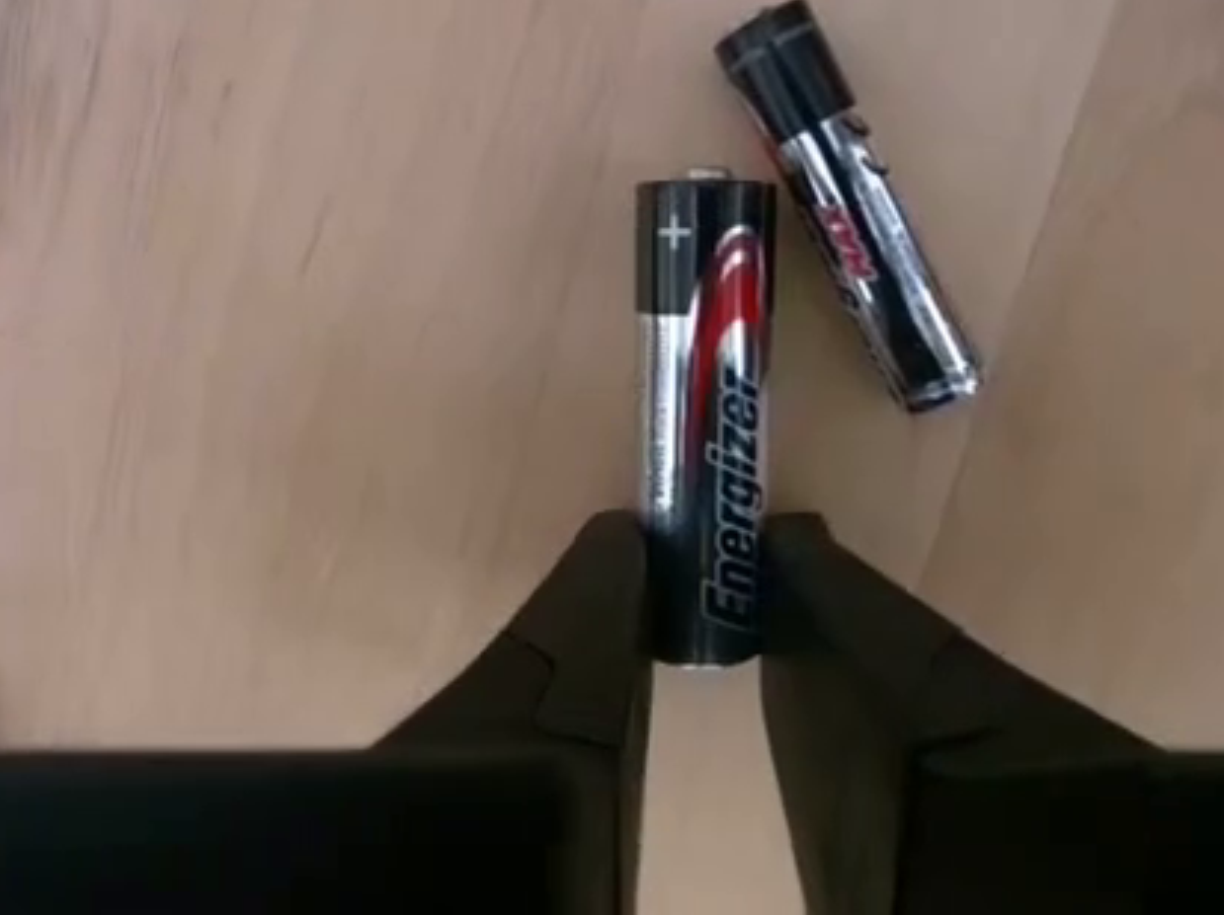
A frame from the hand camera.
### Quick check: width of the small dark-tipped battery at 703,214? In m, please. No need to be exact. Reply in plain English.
Best guess: 0.01 m.

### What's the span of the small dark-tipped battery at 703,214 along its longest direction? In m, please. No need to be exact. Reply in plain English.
Around 0.04 m long.

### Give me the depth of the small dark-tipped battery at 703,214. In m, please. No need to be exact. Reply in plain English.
Its depth is about 0.08 m.

